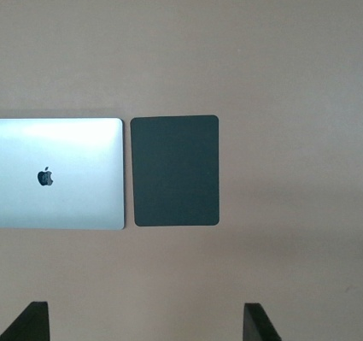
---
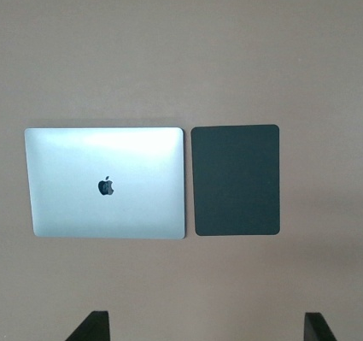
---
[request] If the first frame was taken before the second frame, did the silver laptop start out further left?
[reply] Yes
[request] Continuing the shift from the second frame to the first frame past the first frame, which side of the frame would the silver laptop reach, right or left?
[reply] Left
